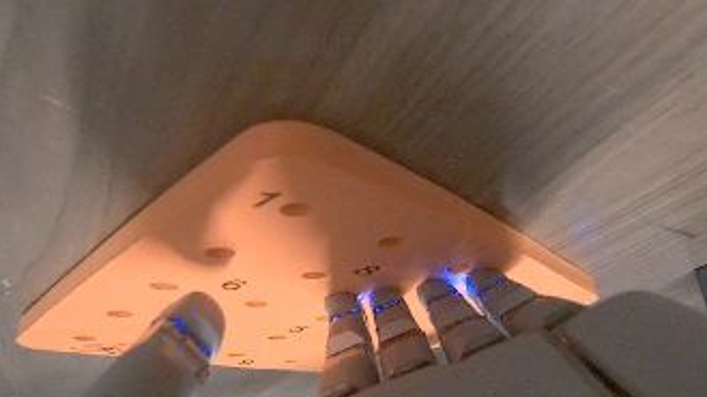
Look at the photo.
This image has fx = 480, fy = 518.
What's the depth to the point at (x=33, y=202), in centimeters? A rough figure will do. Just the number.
11

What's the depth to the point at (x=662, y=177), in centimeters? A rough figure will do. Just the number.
10

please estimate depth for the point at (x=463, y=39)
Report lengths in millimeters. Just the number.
73

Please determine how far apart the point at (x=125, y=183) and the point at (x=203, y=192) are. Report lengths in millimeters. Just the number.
20

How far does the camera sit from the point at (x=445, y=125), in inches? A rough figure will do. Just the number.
3

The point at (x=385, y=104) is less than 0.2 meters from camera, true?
yep

